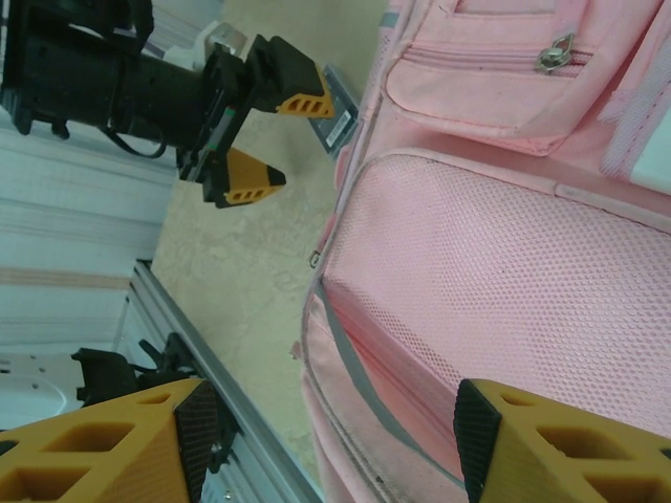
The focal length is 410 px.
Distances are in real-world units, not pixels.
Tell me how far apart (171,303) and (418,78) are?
52.8 centimetres

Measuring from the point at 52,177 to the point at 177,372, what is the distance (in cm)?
35.7

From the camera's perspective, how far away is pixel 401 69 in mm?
222

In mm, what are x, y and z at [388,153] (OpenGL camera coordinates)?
(29, 50, -214)

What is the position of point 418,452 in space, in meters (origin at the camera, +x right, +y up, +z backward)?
(0.037, -0.087, -0.177)

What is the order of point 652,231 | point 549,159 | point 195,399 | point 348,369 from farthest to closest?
point 348,369, point 549,159, point 652,231, point 195,399

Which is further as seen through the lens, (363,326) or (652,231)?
(363,326)

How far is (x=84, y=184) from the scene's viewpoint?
635 mm

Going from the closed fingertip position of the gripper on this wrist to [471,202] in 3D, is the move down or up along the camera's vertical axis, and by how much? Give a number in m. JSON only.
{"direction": "up", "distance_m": 0.054}

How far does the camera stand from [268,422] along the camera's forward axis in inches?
16.15

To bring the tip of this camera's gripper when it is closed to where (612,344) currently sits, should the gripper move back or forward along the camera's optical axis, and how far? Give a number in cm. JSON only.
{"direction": "forward", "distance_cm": 4.6}

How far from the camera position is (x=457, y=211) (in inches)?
7.25

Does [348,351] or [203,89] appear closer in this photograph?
[348,351]

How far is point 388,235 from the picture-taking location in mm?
211

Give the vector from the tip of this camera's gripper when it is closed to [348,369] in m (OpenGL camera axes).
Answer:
(0.007, -0.025, -0.107)

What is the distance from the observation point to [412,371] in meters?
0.196

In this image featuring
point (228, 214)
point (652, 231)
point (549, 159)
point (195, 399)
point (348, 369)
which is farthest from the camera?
point (228, 214)

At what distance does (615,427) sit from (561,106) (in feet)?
0.416

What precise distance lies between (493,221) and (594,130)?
0.049 m

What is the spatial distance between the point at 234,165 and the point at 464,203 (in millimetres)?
232

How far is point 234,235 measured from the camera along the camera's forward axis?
501mm

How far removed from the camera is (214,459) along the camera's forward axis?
457 millimetres

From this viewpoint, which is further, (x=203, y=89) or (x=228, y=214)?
(x=228, y=214)

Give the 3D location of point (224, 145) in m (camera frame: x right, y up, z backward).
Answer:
(-0.079, 0.075, -0.299)

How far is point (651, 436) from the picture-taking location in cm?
6.5

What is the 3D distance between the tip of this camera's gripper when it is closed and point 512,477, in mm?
40

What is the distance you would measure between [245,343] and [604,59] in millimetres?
403
